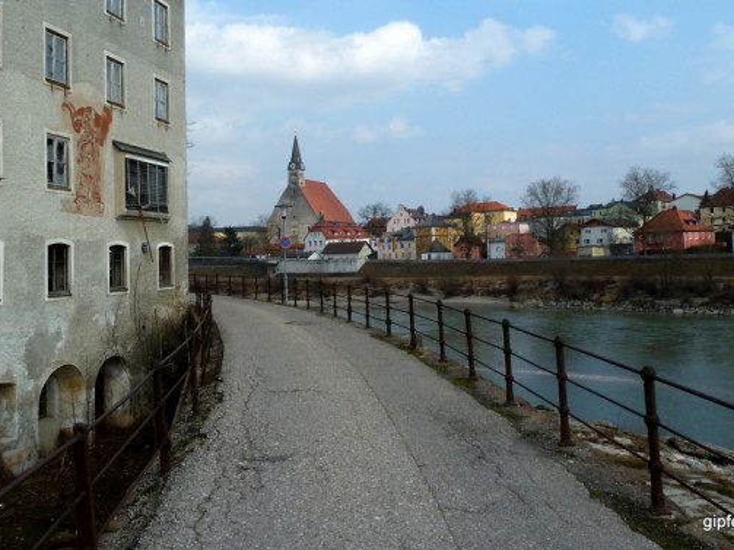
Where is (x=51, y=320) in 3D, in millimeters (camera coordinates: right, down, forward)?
(-6901, 992, 13475)

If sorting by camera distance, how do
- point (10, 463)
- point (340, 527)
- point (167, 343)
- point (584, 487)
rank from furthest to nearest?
point (167, 343) > point (10, 463) > point (584, 487) > point (340, 527)

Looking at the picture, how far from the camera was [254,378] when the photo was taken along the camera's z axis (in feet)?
32.8

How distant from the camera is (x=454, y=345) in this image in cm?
2823

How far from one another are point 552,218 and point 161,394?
78222 millimetres

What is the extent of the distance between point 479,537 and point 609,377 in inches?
798

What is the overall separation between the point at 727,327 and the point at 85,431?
132ft

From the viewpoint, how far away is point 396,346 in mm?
13642

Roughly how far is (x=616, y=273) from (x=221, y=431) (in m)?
56.4

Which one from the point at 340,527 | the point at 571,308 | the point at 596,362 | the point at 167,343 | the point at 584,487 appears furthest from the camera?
the point at 571,308

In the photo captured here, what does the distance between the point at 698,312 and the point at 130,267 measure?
135 feet

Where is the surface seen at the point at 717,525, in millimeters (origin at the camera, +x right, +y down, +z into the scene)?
(2647, 1904, 4977)

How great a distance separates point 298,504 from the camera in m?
4.88

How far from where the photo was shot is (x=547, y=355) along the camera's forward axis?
26.8 metres

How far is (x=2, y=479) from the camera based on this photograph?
11.9m

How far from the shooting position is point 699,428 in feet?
52.7

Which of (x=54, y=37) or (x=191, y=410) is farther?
(x=54, y=37)

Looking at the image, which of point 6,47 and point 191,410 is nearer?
point 191,410

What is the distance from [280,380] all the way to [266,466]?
4.09 m

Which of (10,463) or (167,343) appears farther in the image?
(167,343)

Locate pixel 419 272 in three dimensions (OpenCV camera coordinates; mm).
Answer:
(5404, -299, 66398)

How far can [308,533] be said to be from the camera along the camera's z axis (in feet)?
14.3

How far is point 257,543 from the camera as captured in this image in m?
4.23
